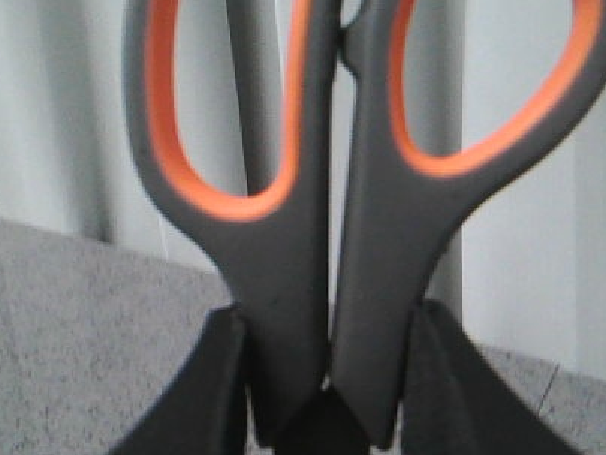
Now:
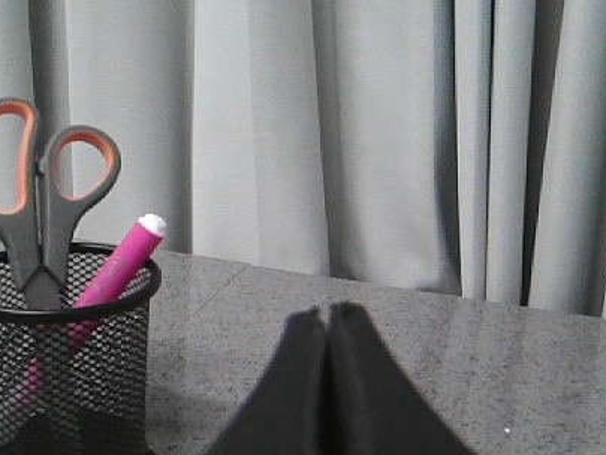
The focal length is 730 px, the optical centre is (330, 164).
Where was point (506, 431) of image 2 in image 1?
out of view
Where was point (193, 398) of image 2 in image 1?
out of view
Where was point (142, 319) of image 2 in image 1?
out of view
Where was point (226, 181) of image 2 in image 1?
[520, 242]
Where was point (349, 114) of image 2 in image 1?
out of view
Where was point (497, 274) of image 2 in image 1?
out of view
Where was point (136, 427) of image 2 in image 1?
out of view
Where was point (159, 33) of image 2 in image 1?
hidden
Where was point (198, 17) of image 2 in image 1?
out of view
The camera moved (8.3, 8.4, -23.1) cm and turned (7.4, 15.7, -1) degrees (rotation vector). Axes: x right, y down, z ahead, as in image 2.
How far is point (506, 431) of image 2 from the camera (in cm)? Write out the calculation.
Same point in image 1: out of view, so can't triangulate
Estimated depth: about 41.3 cm
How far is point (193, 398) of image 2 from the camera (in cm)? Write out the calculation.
Same point in image 1: out of view, so can't triangulate
Estimated depth: about 42.6 cm
